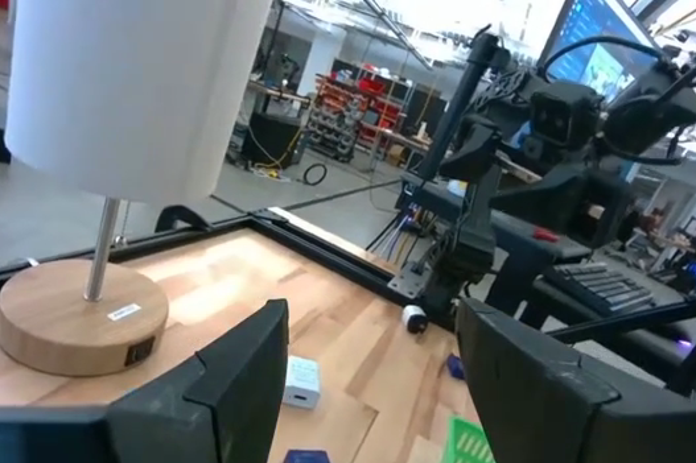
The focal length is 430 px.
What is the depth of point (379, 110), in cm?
516.9
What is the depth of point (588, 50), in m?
0.965
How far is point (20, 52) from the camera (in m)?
0.268
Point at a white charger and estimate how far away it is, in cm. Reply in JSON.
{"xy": [301, 395], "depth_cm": 41.0}
